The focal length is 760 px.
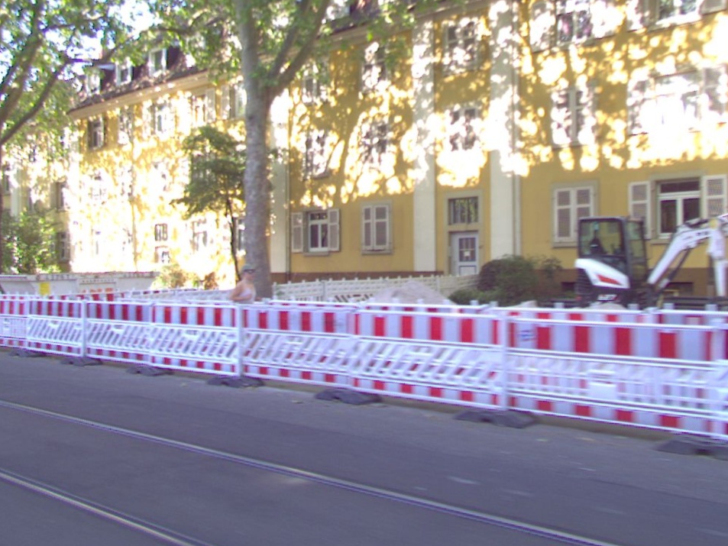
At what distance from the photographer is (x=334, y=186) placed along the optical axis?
96.0 feet

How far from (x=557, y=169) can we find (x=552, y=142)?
0.81m

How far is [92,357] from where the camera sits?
12842 mm

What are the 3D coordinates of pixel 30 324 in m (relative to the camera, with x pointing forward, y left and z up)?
(14.30, 6.29, -0.94)

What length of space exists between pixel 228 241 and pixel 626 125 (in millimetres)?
17895

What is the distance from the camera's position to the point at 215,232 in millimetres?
33962

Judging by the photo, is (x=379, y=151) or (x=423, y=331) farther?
(x=379, y=151)

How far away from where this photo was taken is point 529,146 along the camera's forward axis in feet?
78.5

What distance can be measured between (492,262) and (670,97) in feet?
23.1

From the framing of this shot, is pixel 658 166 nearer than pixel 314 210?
Yes

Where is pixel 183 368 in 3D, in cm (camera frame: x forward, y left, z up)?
(1112, 264, -135)

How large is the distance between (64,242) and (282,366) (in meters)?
36.2

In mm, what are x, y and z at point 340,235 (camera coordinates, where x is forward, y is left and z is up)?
(29125, 913, 1386)

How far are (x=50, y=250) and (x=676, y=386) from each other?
1694 inches

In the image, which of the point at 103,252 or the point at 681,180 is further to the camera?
the point at 103,252

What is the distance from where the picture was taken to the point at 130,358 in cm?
1216

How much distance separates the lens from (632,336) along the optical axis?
6901mm

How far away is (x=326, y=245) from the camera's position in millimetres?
29379

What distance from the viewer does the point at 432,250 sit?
85.7ft

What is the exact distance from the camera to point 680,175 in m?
20.9

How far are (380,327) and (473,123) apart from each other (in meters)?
17.5

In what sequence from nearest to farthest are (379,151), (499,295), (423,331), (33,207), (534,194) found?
(423,331)
(499,295)
(534,194)
(379,151)
(33,207)

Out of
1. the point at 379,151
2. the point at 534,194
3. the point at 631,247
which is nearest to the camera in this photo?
the point at 631,247
